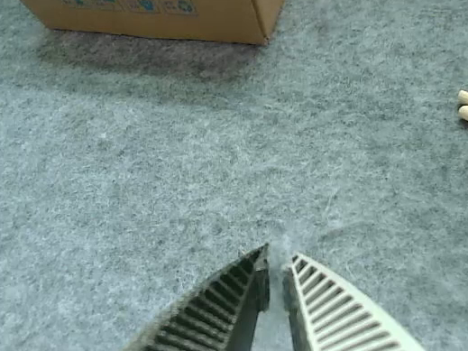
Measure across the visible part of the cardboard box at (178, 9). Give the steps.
Actual size ≈ 14.0 cm
Edge pixels: (32, 9), (279, 9)
Apparent size = 279 - 32 = 247 px
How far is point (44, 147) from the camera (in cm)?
21.1
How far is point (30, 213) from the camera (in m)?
0.196
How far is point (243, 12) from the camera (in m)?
0.192
